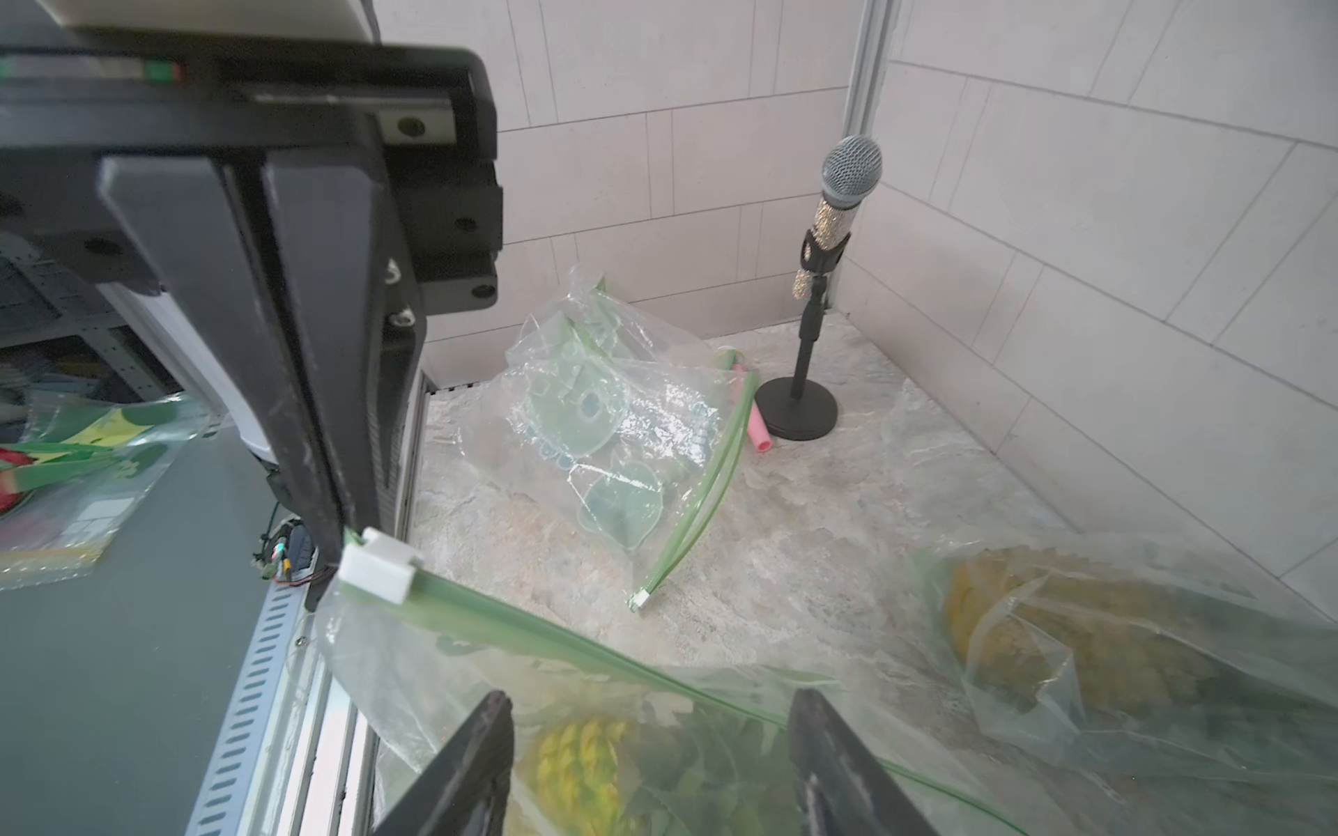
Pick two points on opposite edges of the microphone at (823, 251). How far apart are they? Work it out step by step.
True size ≈ 32.2 cm
Edges: (790, 439), (844, 138)
Apparent size = √((844 − 790)² + (439 − 138)²) = 306 px
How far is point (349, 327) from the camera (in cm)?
10.5
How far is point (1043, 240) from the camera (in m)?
0.492
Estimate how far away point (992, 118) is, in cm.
51.8
